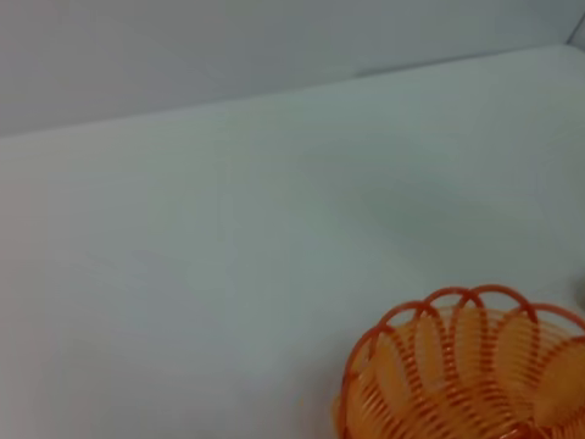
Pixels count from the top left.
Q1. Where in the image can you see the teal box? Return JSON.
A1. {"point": null}

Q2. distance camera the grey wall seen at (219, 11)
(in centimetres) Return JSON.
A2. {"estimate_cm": 45.6}

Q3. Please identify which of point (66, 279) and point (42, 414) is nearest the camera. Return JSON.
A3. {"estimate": "point (42, 414)"}

